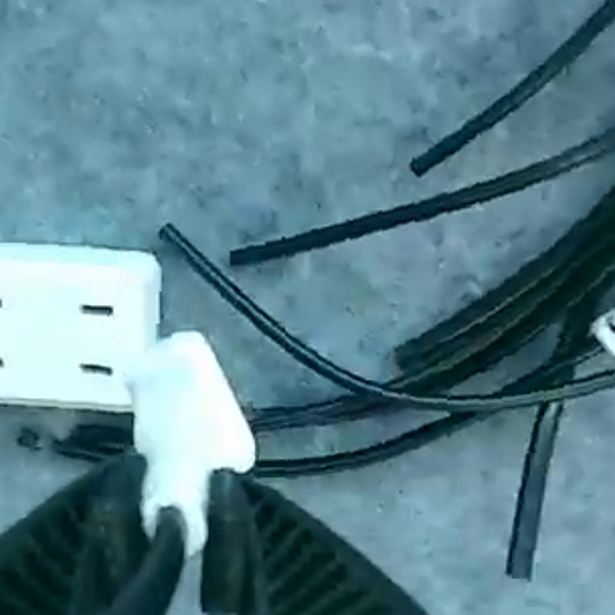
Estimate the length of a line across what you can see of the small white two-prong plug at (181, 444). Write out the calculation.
True span ~ 1.8 cm
Endpoints: (136, 449), (253, 437)
Span in the image = sqrt((253 - 136)**2 + (449 - 437)**2) = 118 px
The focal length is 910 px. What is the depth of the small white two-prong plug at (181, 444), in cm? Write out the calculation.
Depth = focal length * true span / span in the image = 910 * 1.8 / 118 = 13.9 cm
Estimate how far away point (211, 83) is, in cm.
17.8
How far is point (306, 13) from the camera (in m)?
0.17
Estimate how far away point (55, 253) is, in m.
0.18
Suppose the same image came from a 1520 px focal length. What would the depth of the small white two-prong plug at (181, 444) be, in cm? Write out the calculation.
Depth = focal length * true span / span in the image = 1520 * 1.8 / 118 = 23.2 cm
